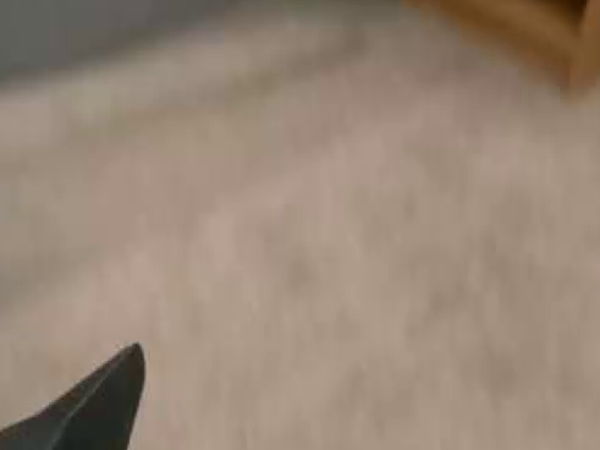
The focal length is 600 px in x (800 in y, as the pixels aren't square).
Q1. Which of these two is further from the camera: pixel <115, 437>, pixel <293, 291>?
A1. pixel <293, 291>

Q2. For pixel <417, 115> and pixel <179, 390>, whose distance to the camera is larger?
A2. pixel <417, 115>

Q3. How far off is pixel <488, 59> from whoever took this picture?
A3. roughly 101.1 centimetres

Q4. How much distance lies between pixel <293, 291> and pixel <488, 59>, point to point?
A4. roughly 60.5 centimetres

